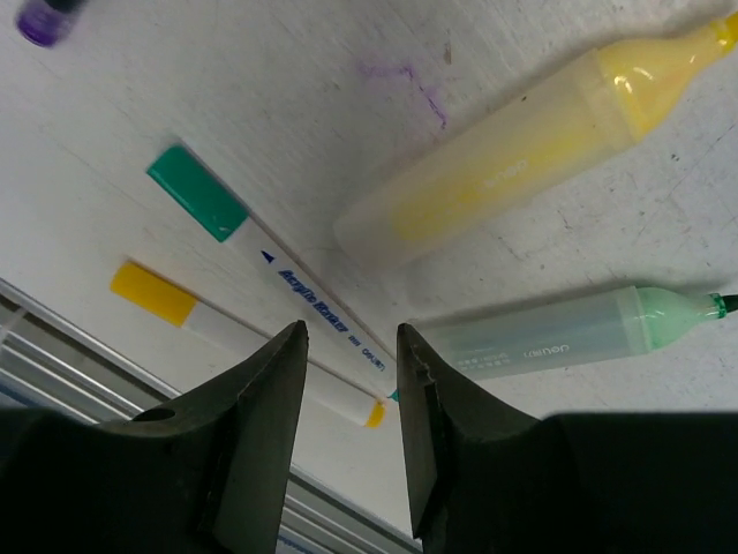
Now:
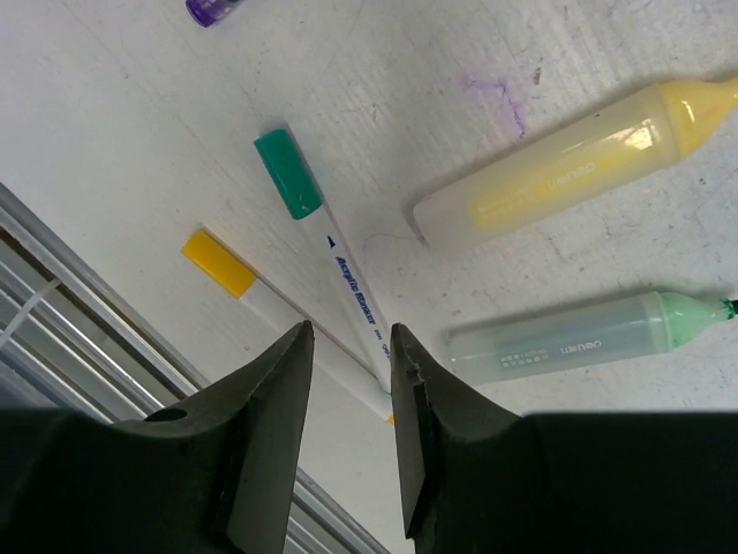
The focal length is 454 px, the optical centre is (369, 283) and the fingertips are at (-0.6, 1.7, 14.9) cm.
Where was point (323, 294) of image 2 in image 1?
[270, 311]
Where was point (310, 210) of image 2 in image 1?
[231, 230]
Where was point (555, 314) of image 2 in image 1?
[518, 316]
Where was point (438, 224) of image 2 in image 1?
[361, 242]
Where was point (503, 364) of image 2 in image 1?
[461, 367]
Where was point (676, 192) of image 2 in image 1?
[643, 173]
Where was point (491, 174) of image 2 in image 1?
[410, 180]
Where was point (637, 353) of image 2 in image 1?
[611, 356]
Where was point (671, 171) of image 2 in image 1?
[632, 151]
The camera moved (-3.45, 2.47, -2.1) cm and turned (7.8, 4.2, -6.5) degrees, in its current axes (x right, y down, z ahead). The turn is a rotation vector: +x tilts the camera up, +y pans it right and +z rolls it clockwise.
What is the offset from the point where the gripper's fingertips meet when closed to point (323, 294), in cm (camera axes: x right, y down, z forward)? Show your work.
In image 1: (270, 311)
Lens distortion: small
Without the rotation = (270, 311) rotated by (-7.8, -4.2, 6.5) degrees = (226, 361)
Parallax in x = 226 − 323 = -97 px
Pixels from centre = 226 − 369 = -143 px
Depth = (focal length × move right − pixels from centre × move ahead) ÷ parallax = (454 × (-3.45) − (-143) × (-2.1)) ÷ (-97) = (-1566.3 − 300.3) ÷ (-97) = -1866.6 ÷ (-97) = 19.2 cm
Right of the camera = (x − centre x) × depth ÷ focal length = (323 − 369) × 19.2 ÷ 454 = -1.9 cm
Down from the camera = (y − centre y) × depth ÷ focal length = (294 − 283) × 19.2 ÷ 454 = 0.5 cm
From the fingertips = (right, down, depth) − fingertips = (-1.9, 0.5, 19.2) − (-0.6, 1.7, 14.9) = (-1.3, -1.2, 4.3) cm
Between the fingers? no
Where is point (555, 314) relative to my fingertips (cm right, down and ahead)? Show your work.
In image 1: (518, 316)
Lens distortion: small
Without the rotation = (518, 316) rotated by (-7.8, -4.2, 6.5) degrees = (477, 393)
Parallax in y = 393 − 314 = 79 px
Pixels from centre = 393 − 283 = 110 px
Depth = (focal length × move down − pixels from centre × move ahead) ÷ parallax = (454 × 2.47 − 110 × (-2.1)) ÷ 79 = (1121.38 − (-231)) ÷ 79 = 1352.38 ÷ 79 = 17.1 cm
Right of the camera = (x − centre x) × depth ÷ focal length = (555 − 369) × 17.1 ÷ 454 = 7.0 cm
Down from the camera = (y − centre y) × depth ÷ focal length = (314 − 283) × 17.1 ÷ 454 = 1.2 cm
From the fingertips = (right, down, depth) − fingertips = (7.0, 1.2, 17.1) − (-0.6, 1.7, 14.9) = (7.6, -0.5, 2.2) cm
Between the fingers? no
